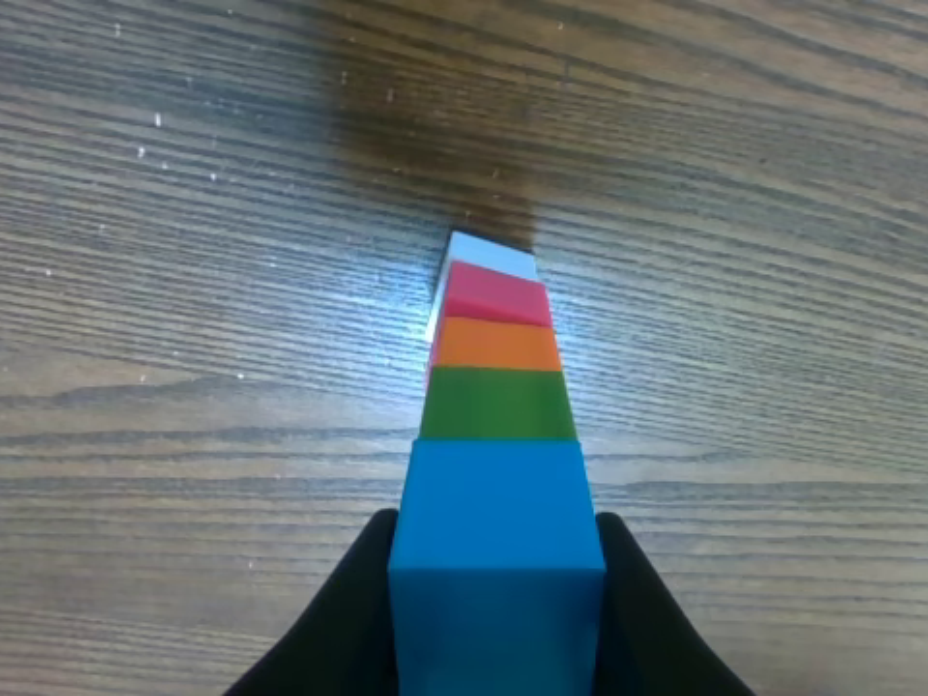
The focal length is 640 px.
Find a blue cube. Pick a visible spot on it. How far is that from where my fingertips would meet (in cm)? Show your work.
Where the fingertips would meet: at (493, 549), depth ≈ 9.9 cm
Blue cube: at (497, 569), depth ≈ 7.8 cm
Forward = object depth − fingertip depth = 7.8 − 9.9 = -2.1 cm
Right of the fingertips ≈ 0.0 cm
Down from the fingertips ≈ -0.4 cm
Total distance = √(forward² + right² + down²) = √((-2.1)² + 0.0² + (-0.4)²) = 2.1 cm
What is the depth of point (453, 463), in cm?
9.4
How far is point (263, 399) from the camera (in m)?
0.212
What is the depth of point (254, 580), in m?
0.245
